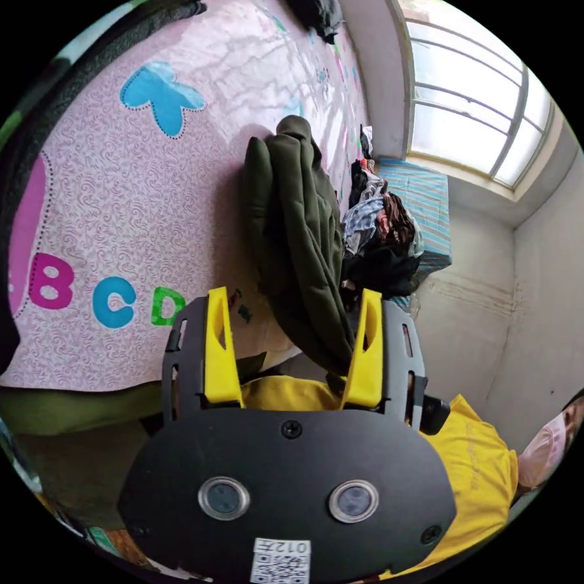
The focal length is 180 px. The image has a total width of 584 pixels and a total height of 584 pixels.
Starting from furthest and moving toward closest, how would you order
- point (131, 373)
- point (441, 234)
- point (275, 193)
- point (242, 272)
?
point (441, 234) → point (242, 272) → point (275, 193) → point (131, 373)

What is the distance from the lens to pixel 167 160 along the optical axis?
13.7cm

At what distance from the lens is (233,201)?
0.246m

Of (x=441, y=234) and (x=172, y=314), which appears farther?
(x=441, y=234)

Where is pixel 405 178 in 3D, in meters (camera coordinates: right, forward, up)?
(1.530, 1.905, 1.505)

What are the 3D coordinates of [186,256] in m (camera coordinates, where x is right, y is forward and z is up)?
(-0.126, 0.195, 0.042)

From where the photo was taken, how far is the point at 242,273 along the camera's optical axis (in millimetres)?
306

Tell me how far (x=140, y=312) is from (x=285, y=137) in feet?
0.953

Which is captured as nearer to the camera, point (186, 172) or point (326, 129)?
point (186, 172)

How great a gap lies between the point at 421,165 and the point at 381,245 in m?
2.112

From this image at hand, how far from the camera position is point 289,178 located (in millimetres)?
208

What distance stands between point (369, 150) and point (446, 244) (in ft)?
4.511

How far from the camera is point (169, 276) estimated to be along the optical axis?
180 mm

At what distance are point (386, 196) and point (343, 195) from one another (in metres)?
0.538

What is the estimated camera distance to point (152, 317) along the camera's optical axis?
16.6 centimetres

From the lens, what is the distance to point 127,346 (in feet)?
0.449

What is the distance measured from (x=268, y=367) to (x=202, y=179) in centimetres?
47.8

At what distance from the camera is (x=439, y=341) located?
218.6 centimetres

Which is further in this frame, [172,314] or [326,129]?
[326,129]

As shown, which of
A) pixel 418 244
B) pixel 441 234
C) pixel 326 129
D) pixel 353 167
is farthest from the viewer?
pixel 441 234

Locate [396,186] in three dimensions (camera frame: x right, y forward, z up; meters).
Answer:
(1.363, 1.932, 1.351)

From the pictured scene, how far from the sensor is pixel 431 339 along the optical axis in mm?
2235

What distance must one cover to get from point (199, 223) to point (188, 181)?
55mm
